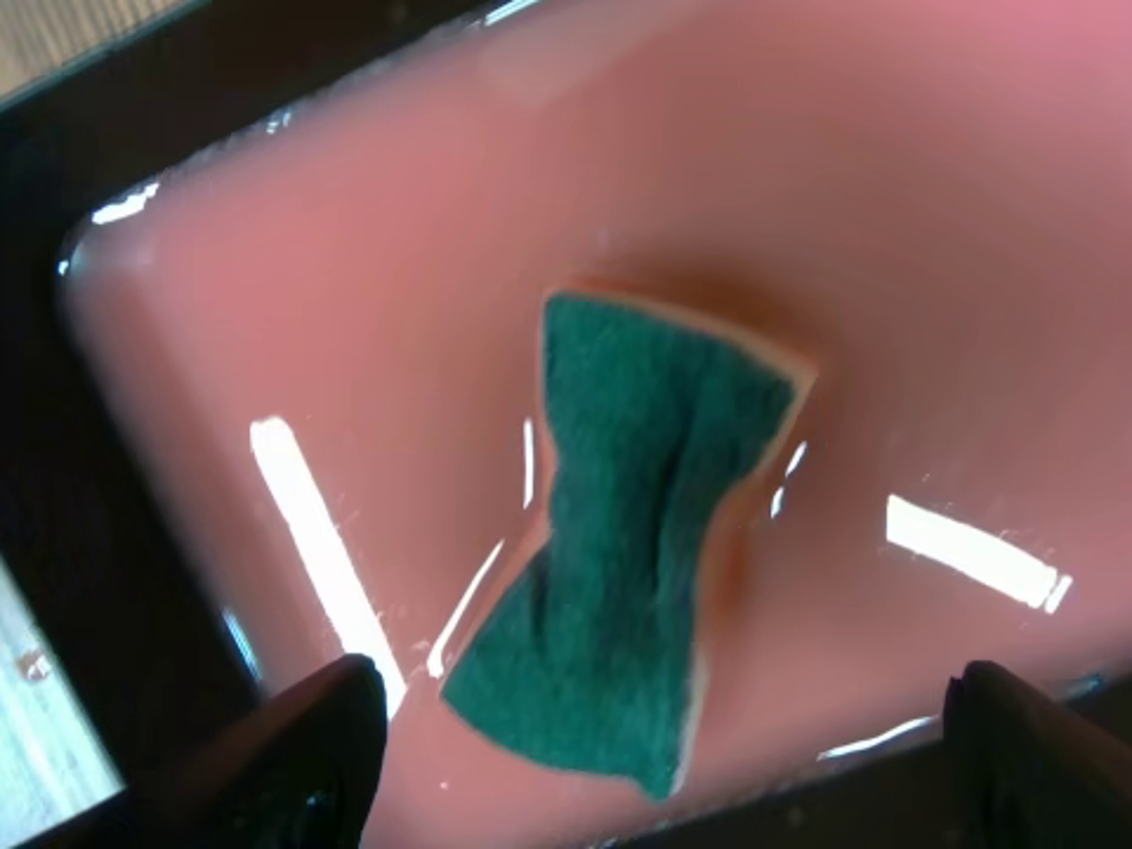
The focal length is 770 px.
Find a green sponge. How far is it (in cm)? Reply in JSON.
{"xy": [668, 409], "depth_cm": 13.2}
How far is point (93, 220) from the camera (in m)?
0.16
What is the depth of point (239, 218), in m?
0.16
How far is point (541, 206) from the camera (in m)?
0.15
